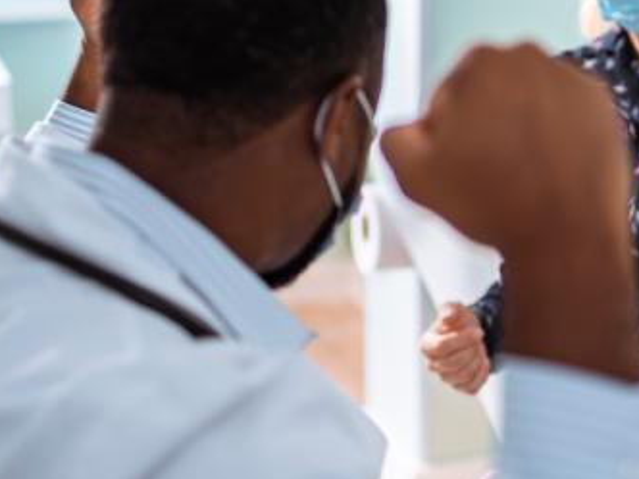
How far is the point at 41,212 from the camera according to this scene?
2.91 ft

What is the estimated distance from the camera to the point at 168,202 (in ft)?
2.98

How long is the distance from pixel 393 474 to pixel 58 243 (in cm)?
248

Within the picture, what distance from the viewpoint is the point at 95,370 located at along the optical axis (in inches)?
31.6

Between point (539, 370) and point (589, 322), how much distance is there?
3 cm

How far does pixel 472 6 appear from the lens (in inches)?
119

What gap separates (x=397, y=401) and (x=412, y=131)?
2.47 metres

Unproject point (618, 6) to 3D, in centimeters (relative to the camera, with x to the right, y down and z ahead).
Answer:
(32, -25, 172)

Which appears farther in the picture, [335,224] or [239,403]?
[335,224]

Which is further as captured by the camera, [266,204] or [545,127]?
[266,204]

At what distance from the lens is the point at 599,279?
0.77m

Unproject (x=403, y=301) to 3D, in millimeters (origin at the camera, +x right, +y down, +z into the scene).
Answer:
(160, 118, 3104)

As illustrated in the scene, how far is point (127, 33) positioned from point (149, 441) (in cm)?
25

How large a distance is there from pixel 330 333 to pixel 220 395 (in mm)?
3469

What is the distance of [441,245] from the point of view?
8.39 ft

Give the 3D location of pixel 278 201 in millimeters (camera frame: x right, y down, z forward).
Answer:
(-23, -22, 929)

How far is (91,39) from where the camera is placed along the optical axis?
1262mm

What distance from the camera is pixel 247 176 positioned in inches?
36.0

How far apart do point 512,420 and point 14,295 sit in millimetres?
276

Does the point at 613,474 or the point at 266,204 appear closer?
the point at 613,474

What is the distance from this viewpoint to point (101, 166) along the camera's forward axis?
907 mm
